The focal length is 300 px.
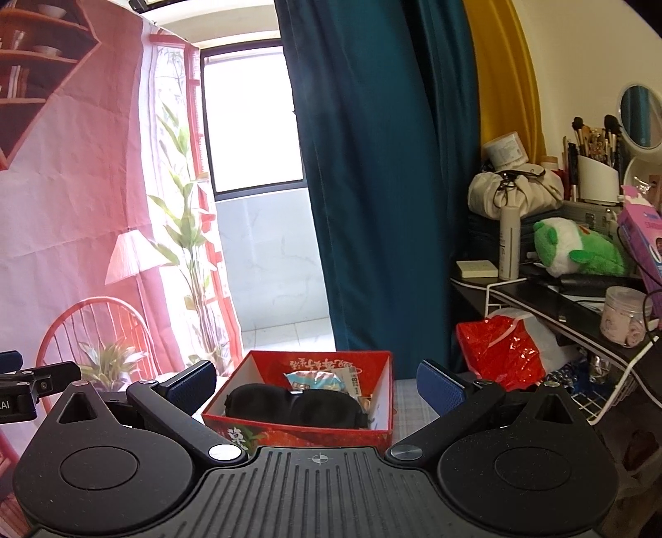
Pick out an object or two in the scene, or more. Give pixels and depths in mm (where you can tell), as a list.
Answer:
- light-blue packet (314, 380): 588 mm
- pink carton (643, 244)

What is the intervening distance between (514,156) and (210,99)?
2218 mm

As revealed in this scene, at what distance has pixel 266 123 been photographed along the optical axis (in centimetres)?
209.7

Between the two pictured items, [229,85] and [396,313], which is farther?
[229,85]

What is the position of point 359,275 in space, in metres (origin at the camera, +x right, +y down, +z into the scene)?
(0.093, -0.031, 0.677)

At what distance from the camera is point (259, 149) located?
214.5 cm

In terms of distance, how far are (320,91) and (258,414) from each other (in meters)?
0.64

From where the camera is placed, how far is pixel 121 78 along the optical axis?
0.61 m

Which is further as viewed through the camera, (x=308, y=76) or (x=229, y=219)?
(x=229, y=219)

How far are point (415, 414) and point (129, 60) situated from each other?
123.6 cm

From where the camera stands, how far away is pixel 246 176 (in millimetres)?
2188

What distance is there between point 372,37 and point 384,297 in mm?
561

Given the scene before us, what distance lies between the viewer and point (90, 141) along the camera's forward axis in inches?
22.13

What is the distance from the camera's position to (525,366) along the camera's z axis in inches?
16.12

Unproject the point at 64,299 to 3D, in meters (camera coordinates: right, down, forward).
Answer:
(-0.566, 0.023, 0.524)

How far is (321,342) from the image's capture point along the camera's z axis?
2052 mm

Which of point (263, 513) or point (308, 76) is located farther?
point (308, 76)

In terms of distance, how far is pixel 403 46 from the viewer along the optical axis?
17.83 inches
